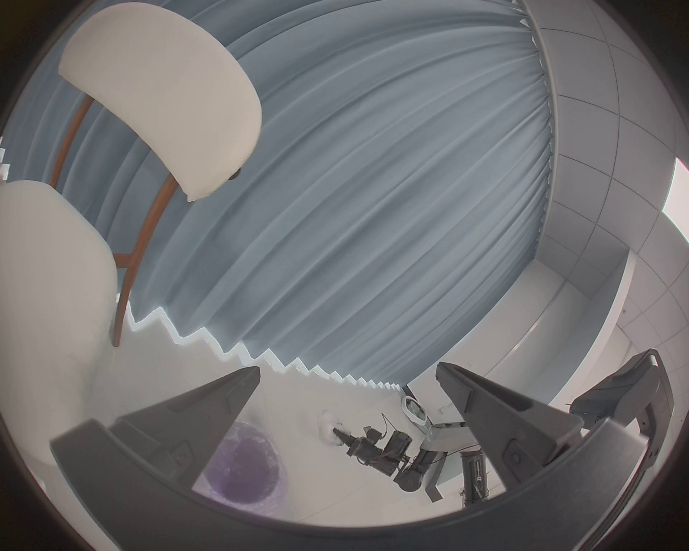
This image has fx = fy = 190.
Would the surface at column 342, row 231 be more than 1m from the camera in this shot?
no
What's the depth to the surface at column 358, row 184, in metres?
0.595
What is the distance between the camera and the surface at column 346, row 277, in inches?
29.2
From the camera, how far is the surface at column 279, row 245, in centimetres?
63.1
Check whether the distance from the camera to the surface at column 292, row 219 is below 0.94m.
yes
